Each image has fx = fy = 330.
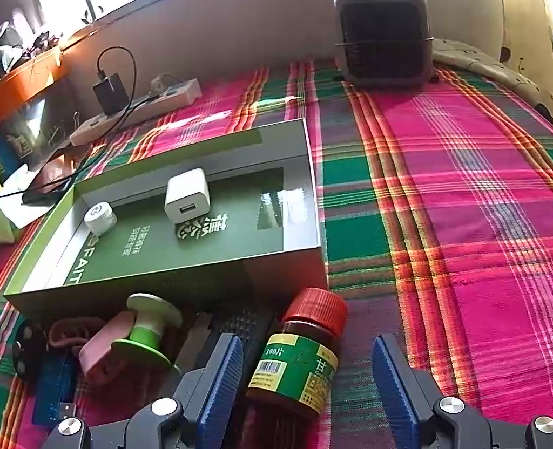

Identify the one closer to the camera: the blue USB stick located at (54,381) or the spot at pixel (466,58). blue USB stick located at (54,381)
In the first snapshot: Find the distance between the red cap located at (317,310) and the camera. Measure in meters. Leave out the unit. 0.138
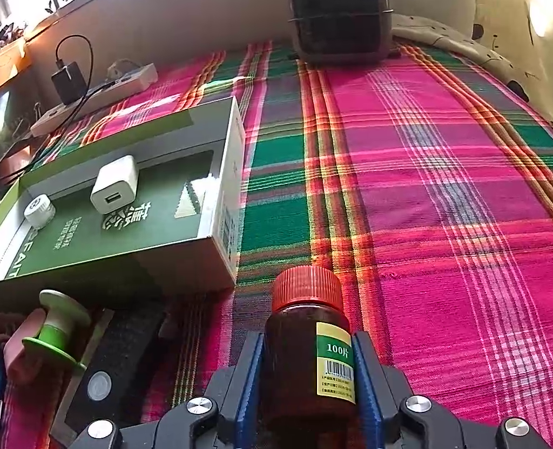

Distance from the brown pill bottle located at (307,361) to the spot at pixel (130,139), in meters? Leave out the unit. 0.232
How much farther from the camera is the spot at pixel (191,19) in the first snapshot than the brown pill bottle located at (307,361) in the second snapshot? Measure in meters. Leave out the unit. 0.437
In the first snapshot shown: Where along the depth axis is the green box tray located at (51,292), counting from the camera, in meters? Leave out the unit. 0.177
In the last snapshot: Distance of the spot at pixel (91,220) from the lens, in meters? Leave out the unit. 0.223
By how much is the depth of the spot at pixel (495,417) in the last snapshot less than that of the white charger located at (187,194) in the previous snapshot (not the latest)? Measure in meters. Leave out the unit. 0.151
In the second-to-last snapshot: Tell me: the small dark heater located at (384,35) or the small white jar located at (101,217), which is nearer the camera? small white jar
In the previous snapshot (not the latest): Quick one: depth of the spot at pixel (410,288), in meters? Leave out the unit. 0.160
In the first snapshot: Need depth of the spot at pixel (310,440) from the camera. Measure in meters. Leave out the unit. 0.116
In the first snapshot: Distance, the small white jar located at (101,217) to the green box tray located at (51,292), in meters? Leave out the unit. 0.095
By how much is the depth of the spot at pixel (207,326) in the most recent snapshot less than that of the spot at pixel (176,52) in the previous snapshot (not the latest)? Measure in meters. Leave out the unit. 0.429
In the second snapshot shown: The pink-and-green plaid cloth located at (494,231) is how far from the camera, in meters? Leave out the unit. 0.145
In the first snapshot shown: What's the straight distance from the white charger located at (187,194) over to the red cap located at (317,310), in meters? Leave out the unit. 0.141
